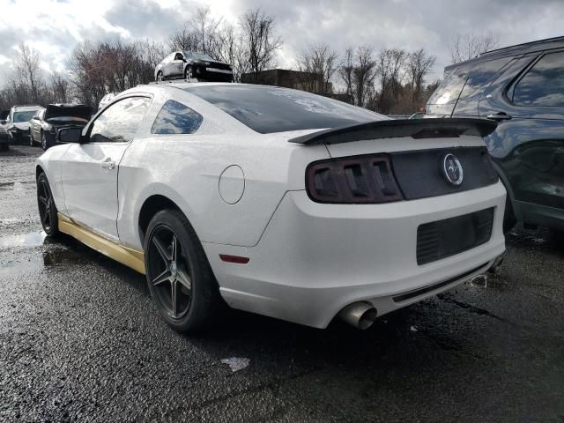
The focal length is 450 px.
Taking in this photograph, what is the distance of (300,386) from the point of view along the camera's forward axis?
2.08 m

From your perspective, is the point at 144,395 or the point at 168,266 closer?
the point at 144,395

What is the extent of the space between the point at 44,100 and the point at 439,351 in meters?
81.0

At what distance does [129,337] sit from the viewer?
102 inches

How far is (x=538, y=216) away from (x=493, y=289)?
97 cm

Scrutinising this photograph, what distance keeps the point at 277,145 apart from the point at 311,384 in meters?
1.13

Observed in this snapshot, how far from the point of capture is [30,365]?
7.55 ft

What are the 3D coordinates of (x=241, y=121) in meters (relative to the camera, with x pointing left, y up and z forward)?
(0.22, 0.49, 2.40)

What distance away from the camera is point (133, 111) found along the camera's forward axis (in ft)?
10.7

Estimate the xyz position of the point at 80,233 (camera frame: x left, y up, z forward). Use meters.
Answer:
(1.75, -0.20, 3.88)

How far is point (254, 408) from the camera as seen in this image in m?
1.93

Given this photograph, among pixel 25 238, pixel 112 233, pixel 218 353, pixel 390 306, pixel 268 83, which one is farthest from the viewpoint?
pixel 268 83

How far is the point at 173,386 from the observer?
6.89 feet

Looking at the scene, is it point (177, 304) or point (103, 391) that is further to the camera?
point (177, 304)

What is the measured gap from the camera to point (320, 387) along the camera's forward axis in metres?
2.07

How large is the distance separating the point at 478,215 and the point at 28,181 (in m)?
9.57

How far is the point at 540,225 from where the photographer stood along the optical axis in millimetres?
3834

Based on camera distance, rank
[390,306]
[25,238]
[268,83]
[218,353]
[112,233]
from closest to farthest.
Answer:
[390,306]
[218,353]
[112,233]
[25,238]
[268,83]

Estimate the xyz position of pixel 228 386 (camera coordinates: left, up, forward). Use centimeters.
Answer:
(25, -82, 209)

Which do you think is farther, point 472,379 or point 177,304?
point 177,304

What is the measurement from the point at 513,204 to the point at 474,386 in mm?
2422

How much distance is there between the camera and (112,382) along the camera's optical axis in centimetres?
213

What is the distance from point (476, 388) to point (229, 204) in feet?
4.67
